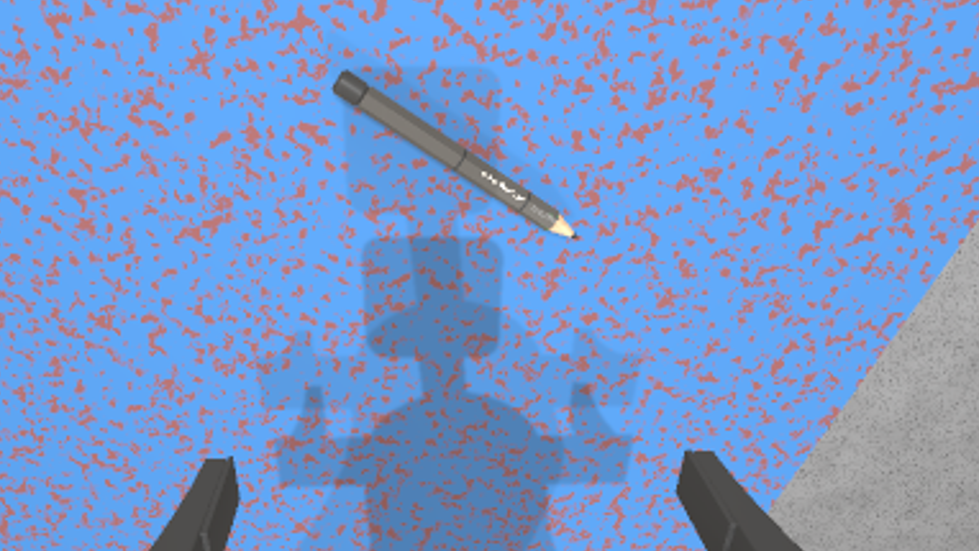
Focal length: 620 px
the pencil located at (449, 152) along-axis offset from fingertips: 8.2 cm
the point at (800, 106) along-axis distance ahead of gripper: 8.7 cm
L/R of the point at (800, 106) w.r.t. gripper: right
